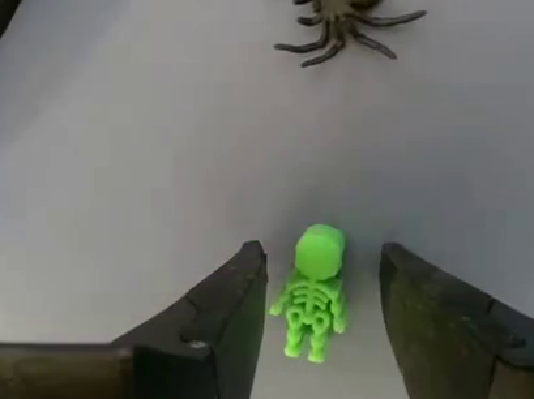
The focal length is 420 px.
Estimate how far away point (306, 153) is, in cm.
9.7
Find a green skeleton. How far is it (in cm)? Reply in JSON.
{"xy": [312, 304], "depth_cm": 10.1}
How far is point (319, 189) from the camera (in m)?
0.10
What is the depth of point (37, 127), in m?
0.12
